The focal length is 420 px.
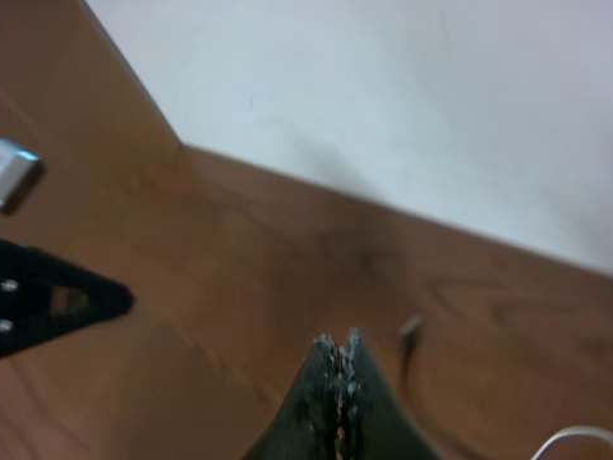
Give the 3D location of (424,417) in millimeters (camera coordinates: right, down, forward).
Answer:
(138, 217, 473)

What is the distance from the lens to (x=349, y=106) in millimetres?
573

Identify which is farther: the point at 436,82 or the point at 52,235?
the point at 52,235

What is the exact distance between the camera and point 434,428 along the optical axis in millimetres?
461

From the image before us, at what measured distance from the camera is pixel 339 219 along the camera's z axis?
0.718m

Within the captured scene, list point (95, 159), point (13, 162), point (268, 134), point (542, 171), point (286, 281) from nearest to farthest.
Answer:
point (13, 162)
point (542, 171)
point (286, 281)
point (268, 134)
point (95, 159)

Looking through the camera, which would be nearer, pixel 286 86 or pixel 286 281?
pixel 286 86

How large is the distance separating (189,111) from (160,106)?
11.8 centimetres

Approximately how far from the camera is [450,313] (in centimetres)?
54.1

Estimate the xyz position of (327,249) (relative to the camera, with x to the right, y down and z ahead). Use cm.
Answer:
(3.6, 3.3, 68.2)

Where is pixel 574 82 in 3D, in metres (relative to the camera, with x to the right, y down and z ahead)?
(0.244, -0.134, 0.359)

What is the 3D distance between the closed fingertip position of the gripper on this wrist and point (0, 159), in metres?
0.271

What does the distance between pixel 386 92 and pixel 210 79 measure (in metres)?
0.370

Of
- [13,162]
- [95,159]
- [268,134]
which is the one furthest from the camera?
[95,159]

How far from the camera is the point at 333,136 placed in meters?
0.642

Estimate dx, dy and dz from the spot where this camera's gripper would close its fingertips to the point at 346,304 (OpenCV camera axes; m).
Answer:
(0.054, 0.075, 0.509)

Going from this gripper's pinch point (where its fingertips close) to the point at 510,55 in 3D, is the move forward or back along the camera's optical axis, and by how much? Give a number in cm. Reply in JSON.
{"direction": "forward", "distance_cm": 28.4}

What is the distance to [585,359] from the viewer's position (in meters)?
0.451

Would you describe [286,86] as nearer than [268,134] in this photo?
Yes

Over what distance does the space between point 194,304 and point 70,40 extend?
556 mm

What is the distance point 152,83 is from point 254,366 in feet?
2.120

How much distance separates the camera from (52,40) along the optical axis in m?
0.782

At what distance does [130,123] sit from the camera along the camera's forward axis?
93.2 centimetres

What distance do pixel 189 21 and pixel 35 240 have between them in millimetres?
546

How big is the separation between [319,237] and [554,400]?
0.407 m

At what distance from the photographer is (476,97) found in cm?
43.4

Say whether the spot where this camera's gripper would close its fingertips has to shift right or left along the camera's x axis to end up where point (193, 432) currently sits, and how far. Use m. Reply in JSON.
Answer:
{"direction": "left", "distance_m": 0.154}
